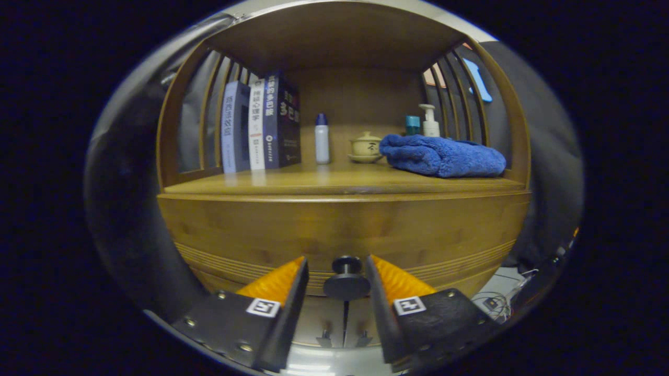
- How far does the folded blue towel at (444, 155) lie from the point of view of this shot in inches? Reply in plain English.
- From the viewpoint of this photo, the folded blue towel at (444, 155) is 6.8 in away.
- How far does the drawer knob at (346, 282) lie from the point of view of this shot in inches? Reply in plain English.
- From the viewpoint of this photo, the drawer knob at (346, 282) is 4.3 in away.
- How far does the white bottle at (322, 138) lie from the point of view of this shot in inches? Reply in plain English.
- From the viewpoint of this photo, the white bottle at (322, 138) is 15.3 in away.
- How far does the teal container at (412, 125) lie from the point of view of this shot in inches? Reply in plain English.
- From the viewpoint of this photo, the teal container at (412, 125) is 15.2 in away.
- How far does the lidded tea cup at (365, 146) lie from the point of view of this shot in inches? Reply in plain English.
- From the viewpoint of this photo, the lidded tea cup at (365, 146) is 15.2 in away.
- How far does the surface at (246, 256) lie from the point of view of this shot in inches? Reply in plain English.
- From the viewpoint of this photo, the surface at (246, 256) is 6.2 in away.
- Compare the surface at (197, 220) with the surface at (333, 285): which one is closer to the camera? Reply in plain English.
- Of the two, the surface at (197, 220) and the surface at (333, 285), the one nearest the camera is the surface at (333, 285).
